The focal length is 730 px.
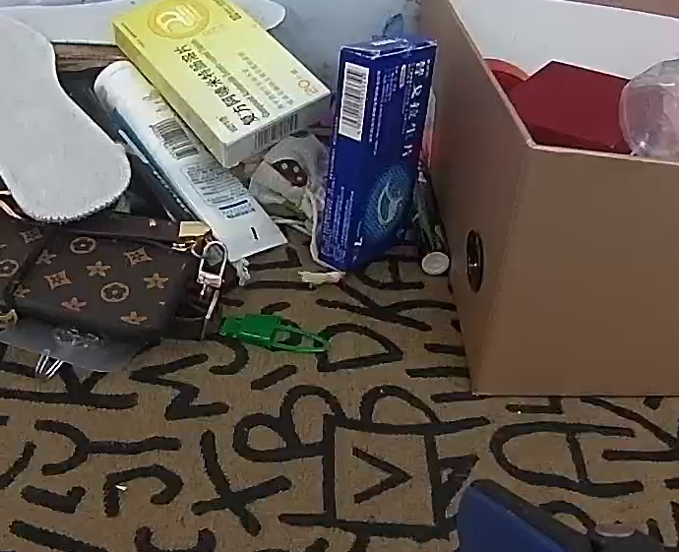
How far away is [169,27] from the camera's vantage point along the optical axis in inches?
15.18

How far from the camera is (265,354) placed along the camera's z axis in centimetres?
30.8

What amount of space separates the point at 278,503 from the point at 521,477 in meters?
0.094

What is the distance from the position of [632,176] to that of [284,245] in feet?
0.626

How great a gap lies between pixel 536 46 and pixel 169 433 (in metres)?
0.358

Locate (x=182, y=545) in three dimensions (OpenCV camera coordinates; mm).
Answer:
(-50, 88, 225)

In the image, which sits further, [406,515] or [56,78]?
[56,78]

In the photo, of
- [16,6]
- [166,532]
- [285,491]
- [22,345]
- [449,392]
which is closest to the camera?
[166,532]

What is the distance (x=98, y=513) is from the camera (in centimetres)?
23.0

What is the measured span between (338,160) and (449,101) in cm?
8.1

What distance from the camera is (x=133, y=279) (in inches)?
11.94

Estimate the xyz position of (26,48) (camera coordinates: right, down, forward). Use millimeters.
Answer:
(-185, -140, 400)

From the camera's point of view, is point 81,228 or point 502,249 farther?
point 81,228

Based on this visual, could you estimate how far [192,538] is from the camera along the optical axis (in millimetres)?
227

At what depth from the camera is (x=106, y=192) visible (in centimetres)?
32.3

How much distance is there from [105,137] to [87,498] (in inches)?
7.39

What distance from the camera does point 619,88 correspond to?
35.7cm

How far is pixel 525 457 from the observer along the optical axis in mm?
277

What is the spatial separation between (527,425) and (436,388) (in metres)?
0.042

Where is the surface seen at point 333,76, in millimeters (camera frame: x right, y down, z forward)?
(-2, -138, 498)

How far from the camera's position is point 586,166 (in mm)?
240

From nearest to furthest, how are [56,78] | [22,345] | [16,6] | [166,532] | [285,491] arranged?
[166,532] → [285,491] → [22,345] → [56,78] → [16,6]

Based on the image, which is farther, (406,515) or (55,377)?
(55,377)
